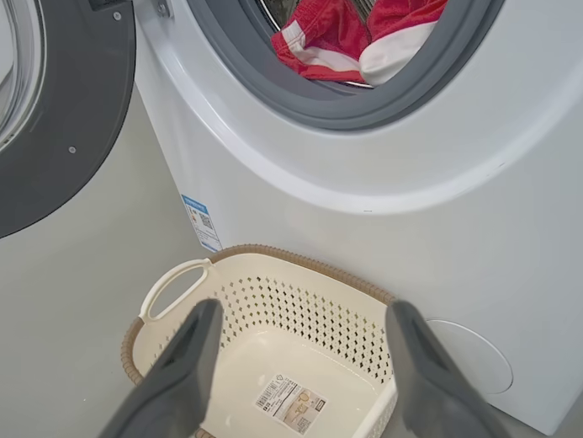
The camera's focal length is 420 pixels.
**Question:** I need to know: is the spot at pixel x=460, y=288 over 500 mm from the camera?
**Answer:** No.

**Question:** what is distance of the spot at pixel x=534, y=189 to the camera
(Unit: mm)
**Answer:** 270 mm.

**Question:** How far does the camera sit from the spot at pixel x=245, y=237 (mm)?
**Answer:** 591 mm.

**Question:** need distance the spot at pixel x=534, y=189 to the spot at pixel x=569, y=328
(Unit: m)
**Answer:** 0.121 m.

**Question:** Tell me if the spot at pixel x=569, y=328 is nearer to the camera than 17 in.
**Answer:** Yes.

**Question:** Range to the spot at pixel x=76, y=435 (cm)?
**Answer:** 48.6 cm.

